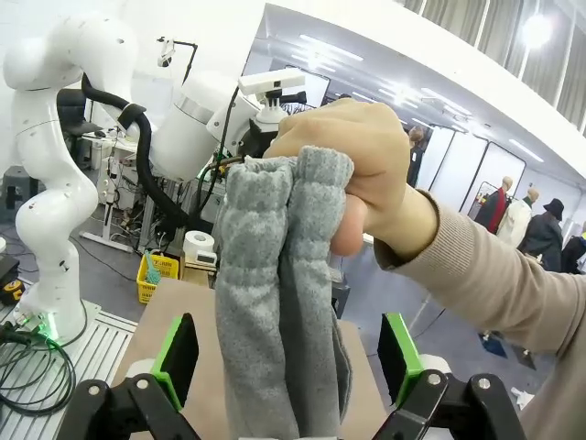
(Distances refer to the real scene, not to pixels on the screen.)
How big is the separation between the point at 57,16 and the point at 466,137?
19.670ft

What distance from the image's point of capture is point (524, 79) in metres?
3.635

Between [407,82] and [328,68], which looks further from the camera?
[328,68]

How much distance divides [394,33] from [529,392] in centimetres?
411.3

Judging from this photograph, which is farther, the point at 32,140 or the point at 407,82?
the point at 407,82

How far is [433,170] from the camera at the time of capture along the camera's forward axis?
561.1cm

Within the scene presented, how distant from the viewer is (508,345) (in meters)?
2.916

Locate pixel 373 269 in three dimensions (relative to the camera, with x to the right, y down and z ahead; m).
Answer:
(0.894, 0.409, 3.633)

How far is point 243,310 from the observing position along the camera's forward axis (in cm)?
10.8

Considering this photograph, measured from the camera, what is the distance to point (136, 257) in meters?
2.378

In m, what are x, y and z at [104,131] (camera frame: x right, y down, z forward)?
(-1.423, -0.769, 2.169)

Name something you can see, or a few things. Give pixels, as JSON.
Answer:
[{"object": "folded pants", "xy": [279, 321]}]

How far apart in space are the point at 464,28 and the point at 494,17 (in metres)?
0.595

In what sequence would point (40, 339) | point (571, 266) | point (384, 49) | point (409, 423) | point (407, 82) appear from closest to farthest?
point (409, 423)
point (40, 339)
point (571, 266)
point (384, 49)
point (407, 82)

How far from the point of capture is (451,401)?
83 mm

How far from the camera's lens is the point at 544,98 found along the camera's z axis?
358.4 centimetres

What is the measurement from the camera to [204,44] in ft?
11.118

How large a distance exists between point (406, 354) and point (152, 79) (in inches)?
116.18
